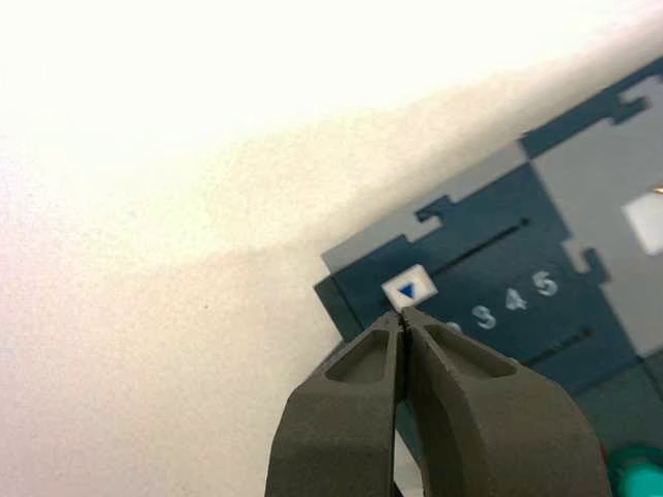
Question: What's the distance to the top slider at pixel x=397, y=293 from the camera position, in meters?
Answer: roughly 0.193 m

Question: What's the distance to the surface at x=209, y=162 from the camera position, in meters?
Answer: roughly 0.296 m

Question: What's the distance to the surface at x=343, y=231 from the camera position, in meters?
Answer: roughly 0.287 m

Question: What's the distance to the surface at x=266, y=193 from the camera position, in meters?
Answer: roughly 0.292 m

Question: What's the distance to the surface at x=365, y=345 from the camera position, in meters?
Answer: roughly 0.106 m

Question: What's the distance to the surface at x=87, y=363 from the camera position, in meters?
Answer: roughly 0.321 m

